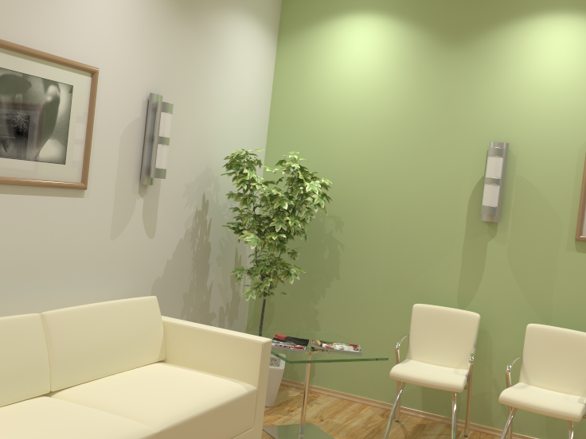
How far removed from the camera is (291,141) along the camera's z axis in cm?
584

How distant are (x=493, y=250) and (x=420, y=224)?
22.6 inches

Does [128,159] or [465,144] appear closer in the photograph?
[128,159]

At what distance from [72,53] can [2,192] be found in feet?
2.84

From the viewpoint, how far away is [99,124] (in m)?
4.13

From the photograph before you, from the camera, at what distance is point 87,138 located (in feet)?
13.2

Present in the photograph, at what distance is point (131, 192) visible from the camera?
14.6 feet

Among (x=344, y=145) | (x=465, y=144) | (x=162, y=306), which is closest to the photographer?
(x=162, y=306)

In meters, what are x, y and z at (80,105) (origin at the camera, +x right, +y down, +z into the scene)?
(-1.18, -0.64, 3.96)

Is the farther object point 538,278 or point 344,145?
point 344,145

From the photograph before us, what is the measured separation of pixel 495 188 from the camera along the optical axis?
16.3ft

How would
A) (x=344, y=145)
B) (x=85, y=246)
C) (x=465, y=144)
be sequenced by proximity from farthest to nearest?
1. (x=344, y=145)
2. (x=465, y=144)
3. (x=85, y=246)

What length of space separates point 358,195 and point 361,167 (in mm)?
222

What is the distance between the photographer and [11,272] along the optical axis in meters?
3.68

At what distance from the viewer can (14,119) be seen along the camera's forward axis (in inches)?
141

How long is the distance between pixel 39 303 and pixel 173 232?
48.0 inches

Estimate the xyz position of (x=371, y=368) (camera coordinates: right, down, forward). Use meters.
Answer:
(0.61, 1.17, 5.52)

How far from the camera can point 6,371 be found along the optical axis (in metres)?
3.20

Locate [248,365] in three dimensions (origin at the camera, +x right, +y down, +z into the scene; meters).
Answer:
(-0.26, 0.83, 4.04)

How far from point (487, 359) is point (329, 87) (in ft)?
8.02

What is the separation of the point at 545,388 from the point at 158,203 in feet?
9.39

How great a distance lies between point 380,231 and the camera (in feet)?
18.0

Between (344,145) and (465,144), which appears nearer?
(465,144)
